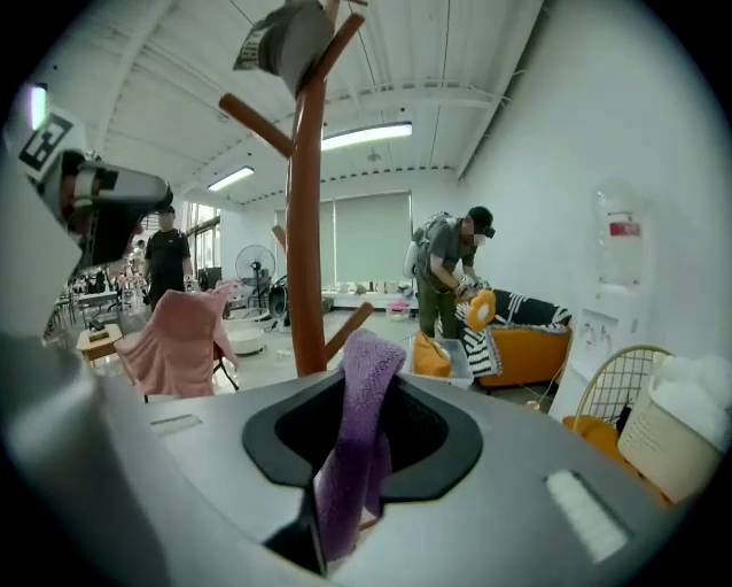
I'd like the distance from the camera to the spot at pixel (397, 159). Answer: 259.2 centimetres
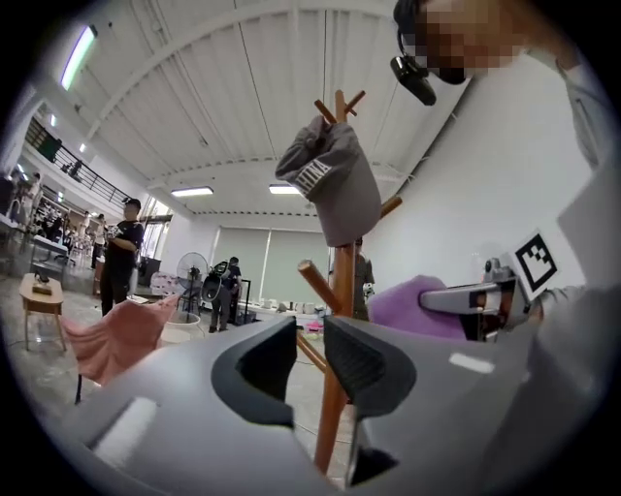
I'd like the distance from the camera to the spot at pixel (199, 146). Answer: 169.8 centimetres
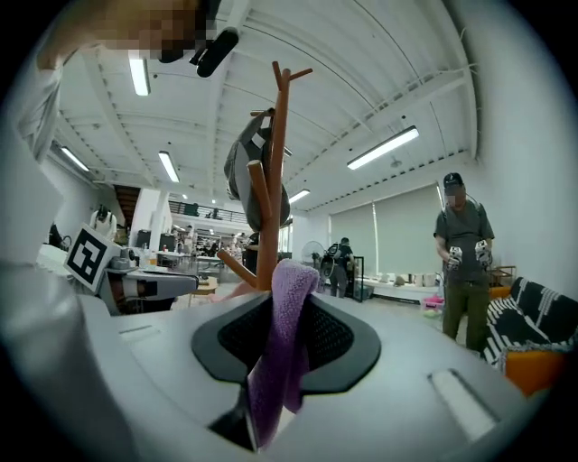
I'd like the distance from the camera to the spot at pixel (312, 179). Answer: 318.7 centimetres
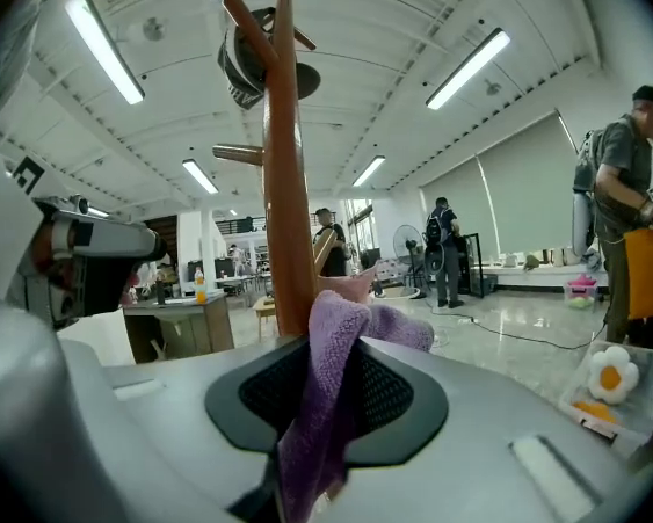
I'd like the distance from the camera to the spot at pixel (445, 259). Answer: 218.8 centimetres
